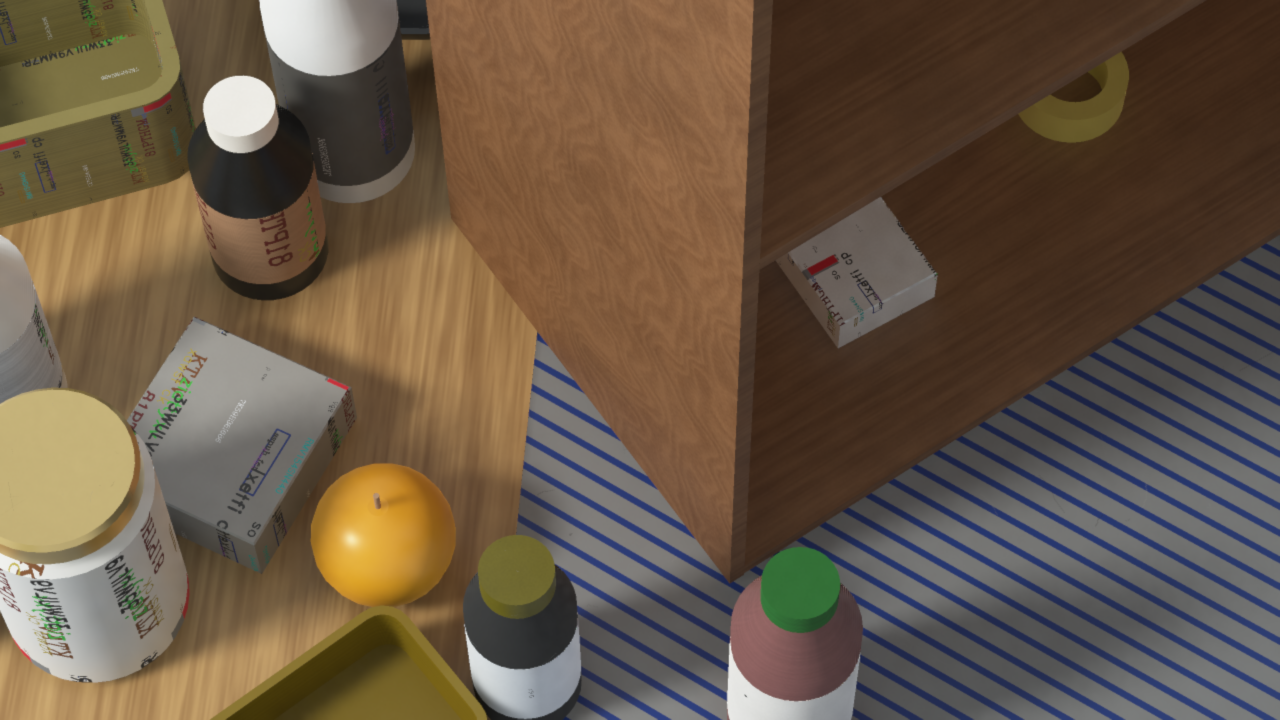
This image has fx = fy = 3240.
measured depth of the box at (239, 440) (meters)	1.38
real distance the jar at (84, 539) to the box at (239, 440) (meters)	0.14
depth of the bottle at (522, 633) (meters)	1.27
